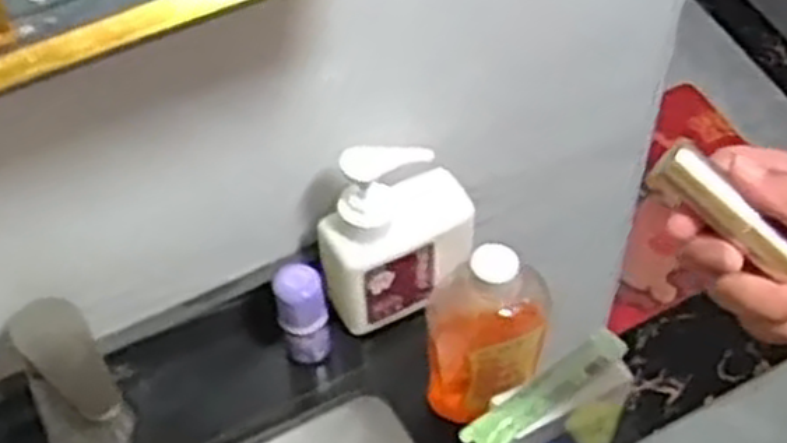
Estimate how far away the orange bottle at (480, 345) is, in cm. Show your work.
Opposite edges: (482, 243), (482, 414)
Real size ≈ 12.0 cm
Size in pixels = 414 − 243 = 171 px
Focal length ≈ 1100 px
Depth = focal length × real size ÷ size in pixels = 1100 × 12.0 ÷ 171 = 77.2 cm
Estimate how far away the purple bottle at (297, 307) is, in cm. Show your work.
Opposite edges: (293, 262), (311, 365)
Real size ≈ 7.8 cm
Size in pixels = √((311 − 293)² + (365 − 262)²) = 105 px
Depth = focal length × real size ÷ size in pixels = 1100 × 7.8 ÷ 105 = 81.7 cm
